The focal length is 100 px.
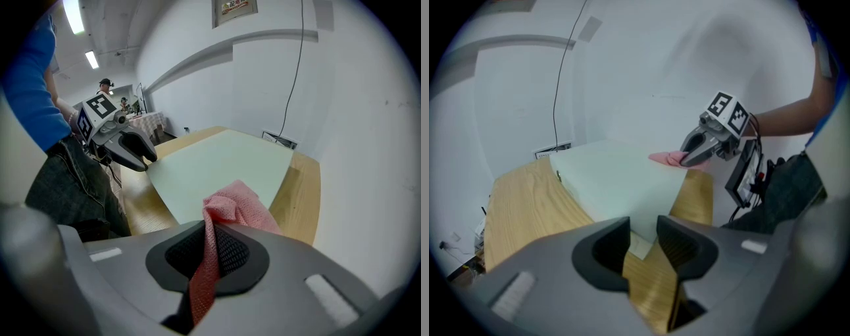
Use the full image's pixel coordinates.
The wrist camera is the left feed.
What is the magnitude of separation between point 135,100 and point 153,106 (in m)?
1.559

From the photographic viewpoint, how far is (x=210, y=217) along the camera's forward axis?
10.4 cm

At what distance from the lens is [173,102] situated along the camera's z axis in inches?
66.68

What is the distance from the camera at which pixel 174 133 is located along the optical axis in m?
2.325

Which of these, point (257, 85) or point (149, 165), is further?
point (257, 85)

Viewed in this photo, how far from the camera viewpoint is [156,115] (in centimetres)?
176.2

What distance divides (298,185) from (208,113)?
1299 millimetres

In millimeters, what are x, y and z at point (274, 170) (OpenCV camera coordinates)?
(127, 0, 177)

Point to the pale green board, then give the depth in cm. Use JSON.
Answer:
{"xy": [216, 161], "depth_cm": 20.7}

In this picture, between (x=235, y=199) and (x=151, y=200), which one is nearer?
(x=235, y=199)

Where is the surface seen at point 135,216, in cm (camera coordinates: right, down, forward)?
(-16.1, 9.7, 17.1)

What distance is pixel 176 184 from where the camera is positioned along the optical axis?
16.3 centimetres

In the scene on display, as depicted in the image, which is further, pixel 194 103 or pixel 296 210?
pixel 194 103

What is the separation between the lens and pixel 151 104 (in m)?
2.623

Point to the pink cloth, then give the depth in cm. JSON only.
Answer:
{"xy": [236, 202], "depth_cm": 12.2}

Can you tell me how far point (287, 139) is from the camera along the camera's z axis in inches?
24.47

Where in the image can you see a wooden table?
(303,191)

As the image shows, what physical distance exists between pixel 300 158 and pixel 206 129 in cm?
50.9

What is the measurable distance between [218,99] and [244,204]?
4.002 ft

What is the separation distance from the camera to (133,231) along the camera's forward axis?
0.479 ft
